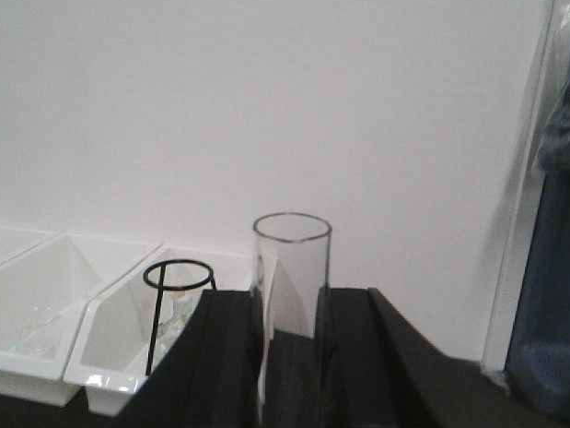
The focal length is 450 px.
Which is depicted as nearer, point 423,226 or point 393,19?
point 393,19

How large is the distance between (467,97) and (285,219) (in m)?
0.50

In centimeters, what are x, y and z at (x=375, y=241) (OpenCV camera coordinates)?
(12.2, 3.7, 61.8)

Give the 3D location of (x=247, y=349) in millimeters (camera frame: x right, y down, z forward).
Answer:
(-8, 27, 92)

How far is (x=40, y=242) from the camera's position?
65.6 cm

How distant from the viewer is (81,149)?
65.6 cm

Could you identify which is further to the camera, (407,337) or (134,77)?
(134,77)

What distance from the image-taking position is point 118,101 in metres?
0.63

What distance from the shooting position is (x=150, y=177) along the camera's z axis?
0.65 meters

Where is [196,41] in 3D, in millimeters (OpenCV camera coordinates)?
(-114, -222, 586)

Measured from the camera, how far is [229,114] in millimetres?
605

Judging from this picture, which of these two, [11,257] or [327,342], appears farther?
[11,257]

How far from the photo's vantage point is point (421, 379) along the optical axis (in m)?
0.08

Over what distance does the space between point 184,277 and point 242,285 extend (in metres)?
0.09

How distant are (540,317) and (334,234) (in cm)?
27.3

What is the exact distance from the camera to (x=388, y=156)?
584mm

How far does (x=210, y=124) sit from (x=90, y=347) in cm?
30.6

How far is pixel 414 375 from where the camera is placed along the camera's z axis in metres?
0.08

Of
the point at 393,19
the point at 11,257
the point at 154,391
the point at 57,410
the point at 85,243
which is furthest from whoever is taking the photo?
the point at 85,243

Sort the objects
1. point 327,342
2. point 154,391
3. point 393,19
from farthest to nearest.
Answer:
point 393,19, point 327,342, point 154,391

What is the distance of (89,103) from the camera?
63.4 cm

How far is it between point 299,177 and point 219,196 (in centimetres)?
11.7

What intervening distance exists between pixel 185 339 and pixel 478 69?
0.55 m
